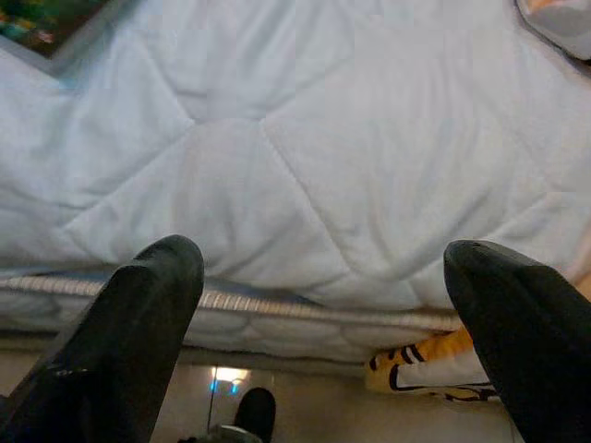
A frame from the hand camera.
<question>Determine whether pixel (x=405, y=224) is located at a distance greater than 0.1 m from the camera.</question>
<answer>Yes.</answer>
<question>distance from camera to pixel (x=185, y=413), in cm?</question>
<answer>63.2 cm.</answer>
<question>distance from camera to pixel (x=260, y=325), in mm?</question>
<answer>238 mm.</answer>
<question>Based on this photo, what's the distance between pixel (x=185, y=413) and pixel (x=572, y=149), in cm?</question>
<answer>66.0 cm.</answer>
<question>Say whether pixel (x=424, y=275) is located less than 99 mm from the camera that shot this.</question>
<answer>No.</answer>
